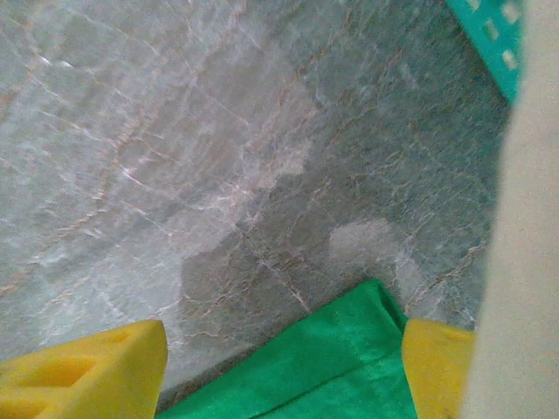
Seen from the camera, the spot at pixel 461,333 lies at a depth of 8.0 cm.
The distance between the lens and the spot at pixel 373,25 is 12.4 cm.
In camera coordinates, the spot at pixel 445,321 has a depth of 12.4 cm.
The distance from the camera to the spot at pixel 182,403 is 12.1 cm.
The distance from the camera to the spot at pixel 449,52 is 12.3 cm.
